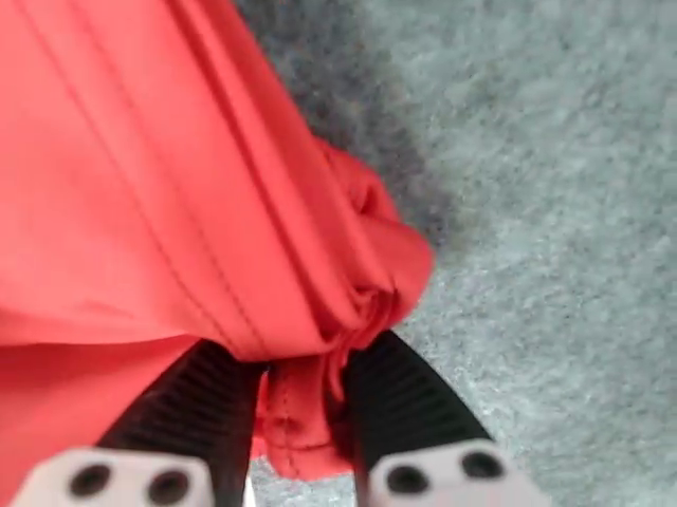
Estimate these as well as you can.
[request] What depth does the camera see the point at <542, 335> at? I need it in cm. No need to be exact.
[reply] The depth is 13 cm.
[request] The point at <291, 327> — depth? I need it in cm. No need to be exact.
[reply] Approximately 10 cm.
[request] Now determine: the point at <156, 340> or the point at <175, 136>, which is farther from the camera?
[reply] The more distant is the point at <156, 340>.
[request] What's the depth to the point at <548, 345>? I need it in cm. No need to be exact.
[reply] The depth is 14 cm.
